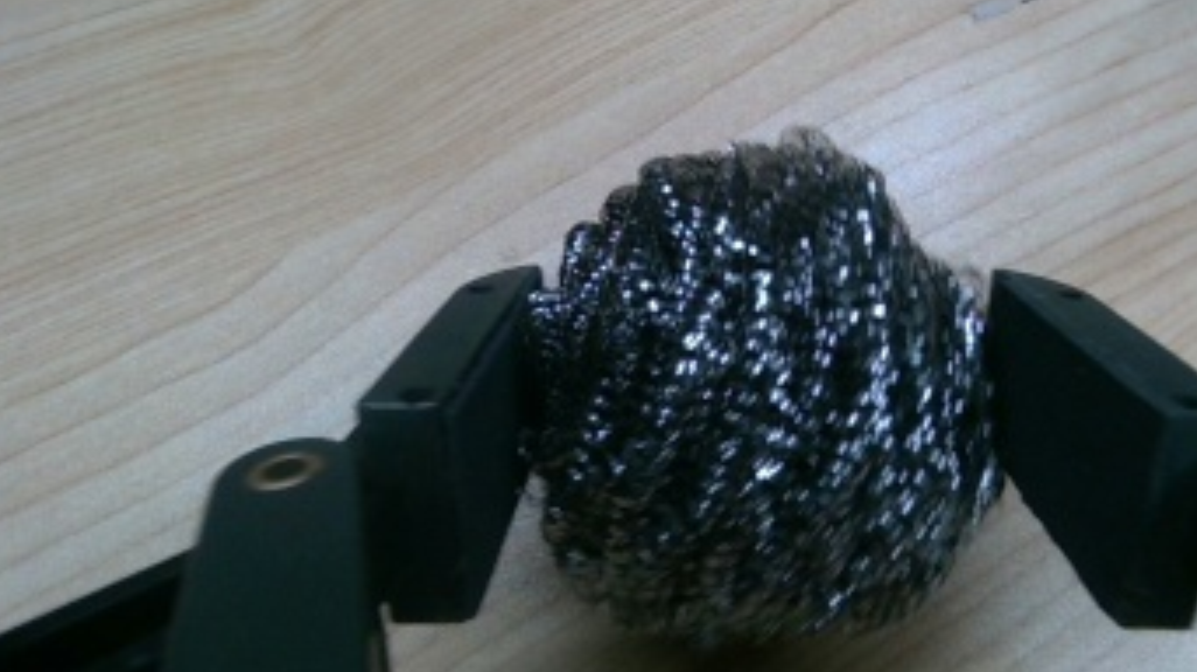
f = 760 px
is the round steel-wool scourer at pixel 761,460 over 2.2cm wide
Yes
